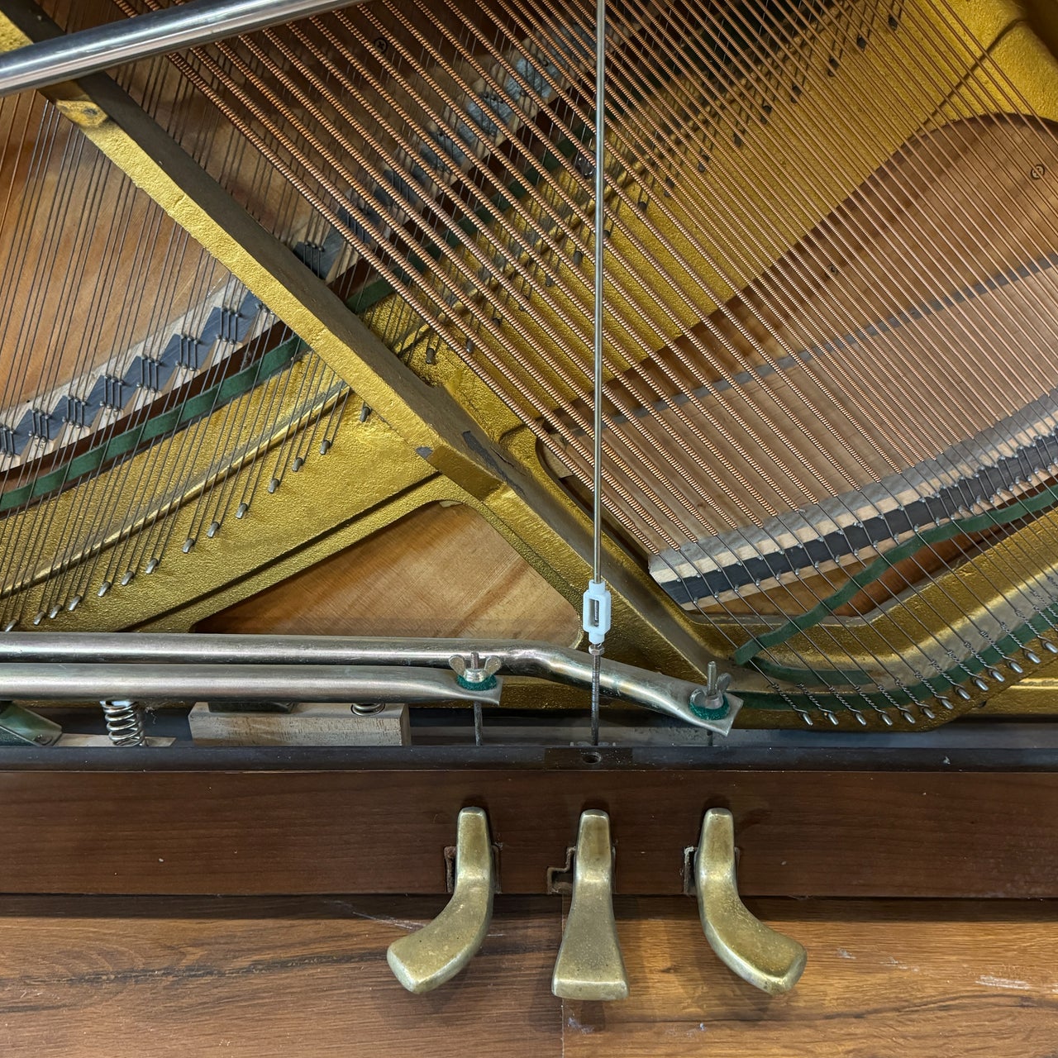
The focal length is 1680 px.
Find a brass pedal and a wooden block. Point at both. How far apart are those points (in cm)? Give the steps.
Brass pedal: pixel (455, 918), depth ≈ 105.9 cm
Wooden block: pixel (302, 725), depth ≈ 118.8 cm
Offset in the image plane ≈ 16.2 cm
Depth offset = 118.8 - 105.9 = 12.9 cm
Distance = √(offset in the image plane² + depth offset²) = √(16.2² + 12.9²) = 20.7 cm
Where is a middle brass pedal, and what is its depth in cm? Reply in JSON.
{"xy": [591, 921], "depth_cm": 105.2}
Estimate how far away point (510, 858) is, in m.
1.14
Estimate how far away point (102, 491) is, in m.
1.18
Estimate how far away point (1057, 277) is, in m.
1.15
